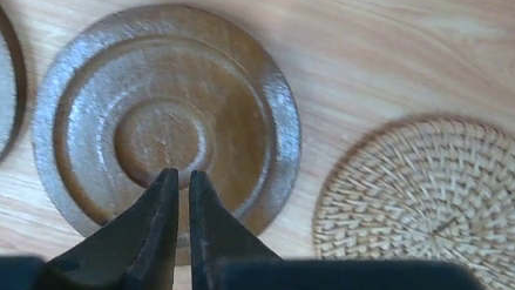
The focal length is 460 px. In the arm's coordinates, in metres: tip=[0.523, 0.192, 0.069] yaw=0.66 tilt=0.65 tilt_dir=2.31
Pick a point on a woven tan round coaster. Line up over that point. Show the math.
Woven tan round coaster: at (447, 189)
Going straight down, the gripper lands at: (192, 148)
Gap right in the image: about 0.107 m
Gap up in the image: about -0.017 m
Image right, in the arm's axes = (cos(yaw), sin(yaw)) = (cos(0.66), sin(0.66)) = (0.790, 0.613)
Image up, in the arm's axes = (-sin(yaw), cos(yaw)) = (-0.613, 0.790)
Move = gap right * image right + gap up * image up = 0.107 * (0.790, 0.613) + (-0.017) * (-0.613, 0.790) = (0.095, 0.052) m
New position = tip + move = (0.523, 0.192) + (0.095, 0.052) = (0.618, 0.244) m
Distance to move = sqrt(0.095^2 + 0.052^2) = 0.108 m
Lined up already (within 0.02 m)? 0.108 >= 0.02, so no
